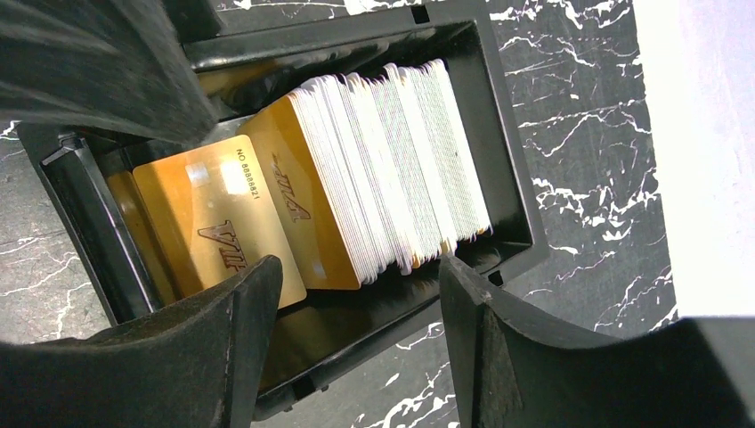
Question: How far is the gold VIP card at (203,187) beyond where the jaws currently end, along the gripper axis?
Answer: The gold VIP card at (203,187) is 4.4 centimeters ahead.

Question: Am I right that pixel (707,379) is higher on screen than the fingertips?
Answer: No.

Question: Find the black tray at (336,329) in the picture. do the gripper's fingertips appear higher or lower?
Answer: In the picture, the gripper's fingertips appear higher than the black tray at (336,329).

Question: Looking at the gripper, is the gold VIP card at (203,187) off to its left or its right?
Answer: Hmm, left.

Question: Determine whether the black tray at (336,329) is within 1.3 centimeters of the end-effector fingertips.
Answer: no

